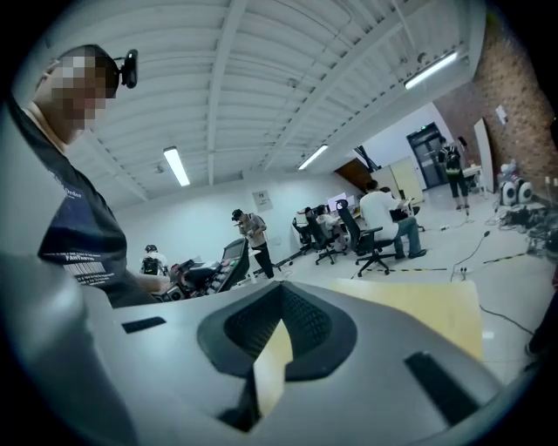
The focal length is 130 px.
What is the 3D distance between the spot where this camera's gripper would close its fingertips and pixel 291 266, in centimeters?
335.9

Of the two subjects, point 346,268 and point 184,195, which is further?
point 184,195

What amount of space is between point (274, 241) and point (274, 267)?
2.403ft

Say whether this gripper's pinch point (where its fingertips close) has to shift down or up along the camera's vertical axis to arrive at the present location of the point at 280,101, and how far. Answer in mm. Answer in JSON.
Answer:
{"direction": "up", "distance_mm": 2014}

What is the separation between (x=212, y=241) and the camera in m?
3.120

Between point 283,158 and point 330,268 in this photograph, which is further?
point 283,158

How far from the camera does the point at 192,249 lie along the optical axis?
287.5 centimetres

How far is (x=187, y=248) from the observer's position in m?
2.833

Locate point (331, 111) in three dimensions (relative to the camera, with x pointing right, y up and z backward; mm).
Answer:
(1105, 2343, -2226)

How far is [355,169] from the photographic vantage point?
5552mm

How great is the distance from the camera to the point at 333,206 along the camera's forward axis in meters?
3.289

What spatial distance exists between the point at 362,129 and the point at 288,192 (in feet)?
9.643

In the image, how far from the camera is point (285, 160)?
4075 mm

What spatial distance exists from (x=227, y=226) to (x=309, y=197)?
9.782 ft

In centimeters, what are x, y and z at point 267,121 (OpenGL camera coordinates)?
(-23.9, 186.8, -213.3)

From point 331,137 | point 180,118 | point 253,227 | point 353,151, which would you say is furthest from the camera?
point 353,151

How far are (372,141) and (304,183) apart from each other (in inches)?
188.63

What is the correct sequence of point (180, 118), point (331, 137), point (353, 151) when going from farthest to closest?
point (353, 151)
point (331, 137)
point (180, 118)

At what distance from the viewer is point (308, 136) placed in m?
3.035

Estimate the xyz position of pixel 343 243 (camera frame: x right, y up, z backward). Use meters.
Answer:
(1.540, -0.551, -2.968)

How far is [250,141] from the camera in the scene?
257.9 cm

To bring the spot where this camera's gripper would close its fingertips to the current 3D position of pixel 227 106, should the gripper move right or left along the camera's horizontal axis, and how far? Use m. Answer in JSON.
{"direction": "left", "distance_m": 0.765}

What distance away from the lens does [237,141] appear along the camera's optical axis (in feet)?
7.933

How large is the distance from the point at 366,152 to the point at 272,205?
5916 mm

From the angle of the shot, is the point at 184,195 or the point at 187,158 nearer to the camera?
the point at 187,158

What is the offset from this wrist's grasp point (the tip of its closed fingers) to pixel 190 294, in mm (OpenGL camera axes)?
(-187, -108, -124)

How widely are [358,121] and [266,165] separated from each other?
271.5 cm
